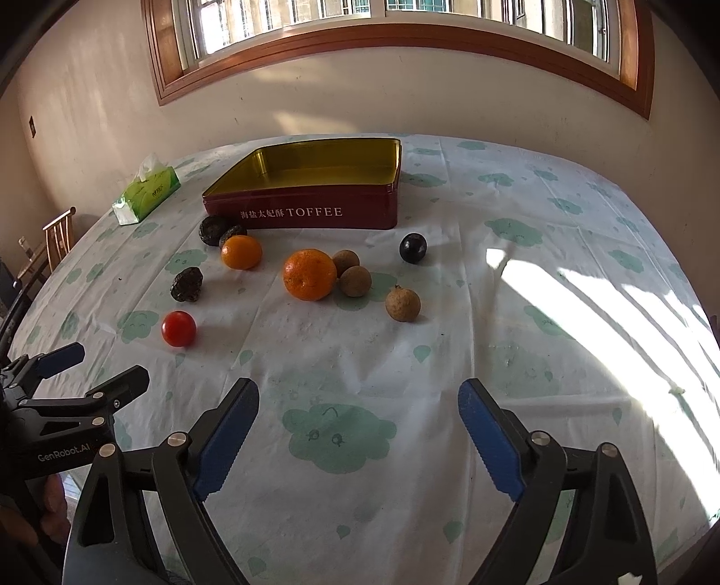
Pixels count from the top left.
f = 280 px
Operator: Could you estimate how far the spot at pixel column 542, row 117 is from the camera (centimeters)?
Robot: 45.9 cm
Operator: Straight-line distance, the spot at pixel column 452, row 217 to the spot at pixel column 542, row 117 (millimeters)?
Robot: 545 mm
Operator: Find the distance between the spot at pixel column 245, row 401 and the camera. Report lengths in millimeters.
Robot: 98 mm
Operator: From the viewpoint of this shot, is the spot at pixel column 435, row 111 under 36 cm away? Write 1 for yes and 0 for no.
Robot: 0
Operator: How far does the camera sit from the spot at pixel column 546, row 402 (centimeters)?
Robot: 15.0 cm
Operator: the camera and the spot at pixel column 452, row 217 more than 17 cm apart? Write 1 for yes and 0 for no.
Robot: 1
